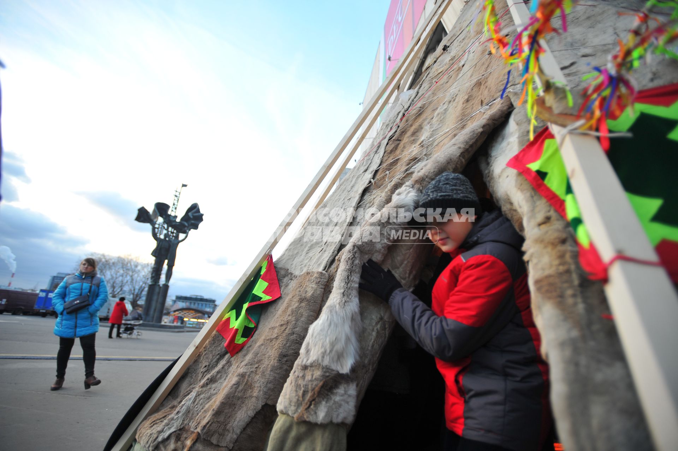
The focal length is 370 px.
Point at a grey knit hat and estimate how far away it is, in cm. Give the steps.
Pixel: (450, 193)
Edge pixels: (423, 192), (477, 196)
Apparent size = √((477 - 423)² + (196 - 192)²) = 54 px
Real size ≈ 20.2 cm
Depth = focal length × real size / apparent size = 370 × 20.2 / 54 = 138.4 cm
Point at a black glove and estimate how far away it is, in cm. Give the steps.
Pixel: (378, 280)
Edge pixels: (363, 268), (392, 292)
Apparent size = √((392 - 363)² + (292 - 268)²) = 38 px
Real size ≈ 15.3 cm
Depth = focal length × real size / apparent size = 370 × 15.3 / 38 = 149.0 cm
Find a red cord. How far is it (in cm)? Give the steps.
Pixel: (631, 260)
Edge pixels: (605, 263), (661, 262)
Apparent size = √((661 - 605)² + (263 - 262)²) = 56 px
Real size ≈ 11.9 cm
Depth = focal length × real size / apparent size = 370 × 11.9 / 56 = 78.6 cm
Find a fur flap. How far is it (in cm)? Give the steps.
Pixel: (344, 293)
Edge pixels: (320, 363), (406, 183)
Apparent size = √((406 - 320)² + (363 - 183)²) = 199 px
Real size ≈ 75.4 cm
Depth = focal length × real size / apparent size = 370 × 75.4 / 199 = 140.2 cm
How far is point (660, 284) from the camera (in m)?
0.77
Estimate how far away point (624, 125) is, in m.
1.00
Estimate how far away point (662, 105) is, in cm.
99.8
